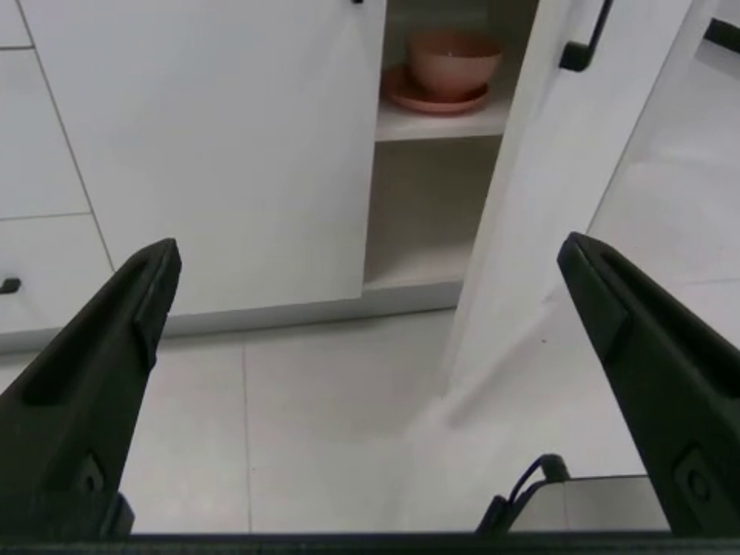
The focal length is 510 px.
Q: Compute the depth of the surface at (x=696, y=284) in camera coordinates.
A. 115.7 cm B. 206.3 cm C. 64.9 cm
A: A
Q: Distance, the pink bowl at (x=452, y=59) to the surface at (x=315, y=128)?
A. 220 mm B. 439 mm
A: A
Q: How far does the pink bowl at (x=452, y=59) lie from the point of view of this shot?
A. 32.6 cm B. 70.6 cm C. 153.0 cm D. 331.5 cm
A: B
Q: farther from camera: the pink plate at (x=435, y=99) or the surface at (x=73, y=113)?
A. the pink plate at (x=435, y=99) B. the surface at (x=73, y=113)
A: A
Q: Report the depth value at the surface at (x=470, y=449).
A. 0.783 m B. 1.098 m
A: A
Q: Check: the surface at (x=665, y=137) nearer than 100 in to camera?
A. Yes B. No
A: A
